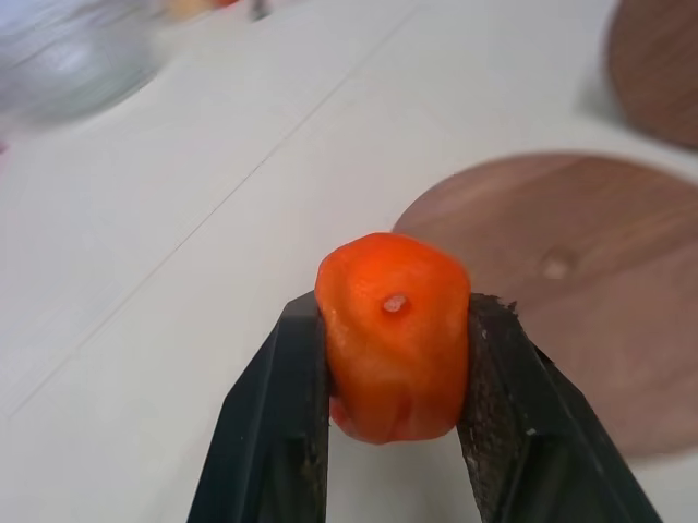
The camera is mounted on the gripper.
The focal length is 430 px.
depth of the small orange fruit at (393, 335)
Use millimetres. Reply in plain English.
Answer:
Estimated at 74 mm.
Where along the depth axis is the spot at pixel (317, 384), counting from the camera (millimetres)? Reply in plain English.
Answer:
65 mm, roughly.
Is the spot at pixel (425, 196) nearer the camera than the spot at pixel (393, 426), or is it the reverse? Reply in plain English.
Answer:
Going with the spot at pixel (393, 426).
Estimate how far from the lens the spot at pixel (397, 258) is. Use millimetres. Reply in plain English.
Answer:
Around 83 mm.
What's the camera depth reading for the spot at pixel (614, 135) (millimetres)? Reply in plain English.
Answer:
It's about 224 mm away.
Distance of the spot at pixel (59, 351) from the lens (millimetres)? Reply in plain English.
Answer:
The camera is 224 mm from the spot at pixel (59, 351).
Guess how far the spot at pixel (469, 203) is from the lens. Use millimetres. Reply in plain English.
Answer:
Looks like 205 mm.
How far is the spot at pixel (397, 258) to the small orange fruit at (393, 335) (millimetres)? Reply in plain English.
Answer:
Looks like 16 mm.
